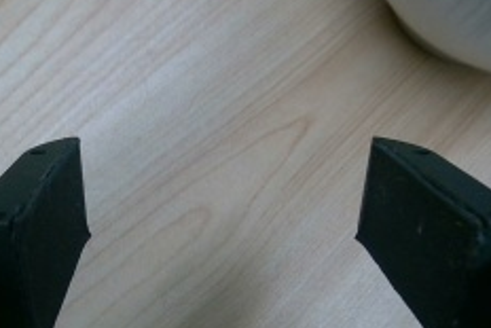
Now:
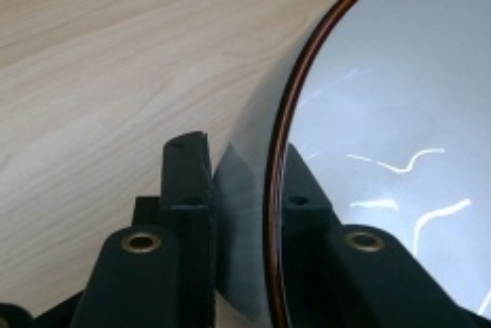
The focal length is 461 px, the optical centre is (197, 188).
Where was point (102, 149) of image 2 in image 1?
out of view
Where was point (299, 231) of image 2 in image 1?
on the gripper
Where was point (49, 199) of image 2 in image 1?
out of view
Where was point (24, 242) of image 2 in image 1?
out of view
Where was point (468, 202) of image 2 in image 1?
out of view
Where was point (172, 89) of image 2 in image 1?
out of view
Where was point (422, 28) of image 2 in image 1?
out of view
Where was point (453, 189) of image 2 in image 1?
out of view
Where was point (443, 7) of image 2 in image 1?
out of view
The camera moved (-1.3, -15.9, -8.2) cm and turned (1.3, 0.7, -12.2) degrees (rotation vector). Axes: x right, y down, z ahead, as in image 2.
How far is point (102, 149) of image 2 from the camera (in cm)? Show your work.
Match in image 1: out of view, so can't triangulate
Depth: about 28.4 cm
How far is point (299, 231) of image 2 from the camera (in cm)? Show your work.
Match in image 1: it moves with the camera, so can't triangulate
Depth: about 8.4 cm
